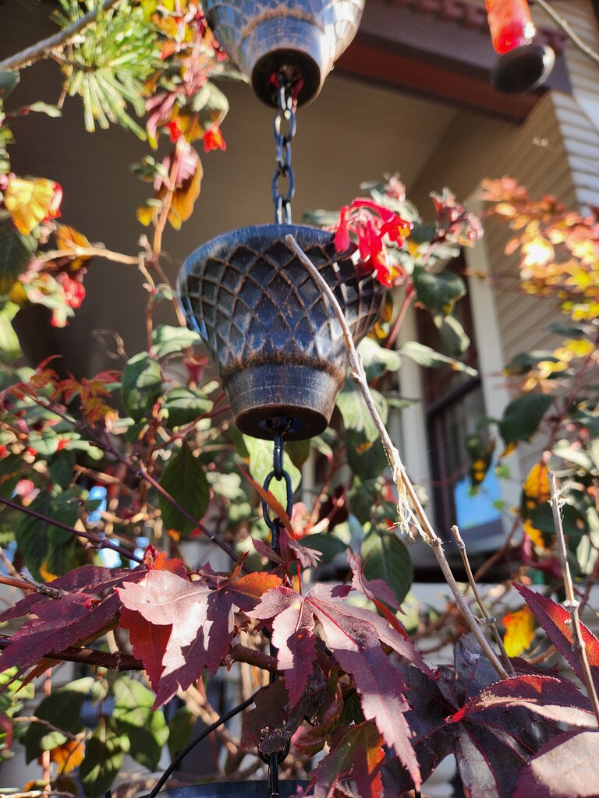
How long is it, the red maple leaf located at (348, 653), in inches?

approximately 3.5 inches

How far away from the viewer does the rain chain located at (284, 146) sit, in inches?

approximately 18.3 inches

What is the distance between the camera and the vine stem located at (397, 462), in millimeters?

approximately 326 millimeters

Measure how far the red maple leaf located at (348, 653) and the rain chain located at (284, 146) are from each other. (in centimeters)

approximately 29.9 centimeters

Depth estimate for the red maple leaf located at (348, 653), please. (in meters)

approximately 0.296 meters

